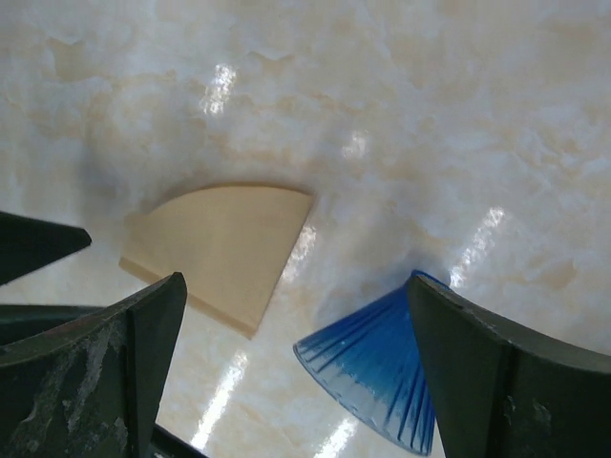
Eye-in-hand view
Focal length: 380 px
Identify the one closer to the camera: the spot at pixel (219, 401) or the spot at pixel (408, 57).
spot at pixel (408, 57)
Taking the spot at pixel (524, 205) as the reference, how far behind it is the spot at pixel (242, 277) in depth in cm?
5.4
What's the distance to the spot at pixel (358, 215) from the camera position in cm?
23.8
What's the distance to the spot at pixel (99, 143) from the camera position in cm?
26.9
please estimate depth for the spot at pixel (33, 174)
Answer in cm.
28.9
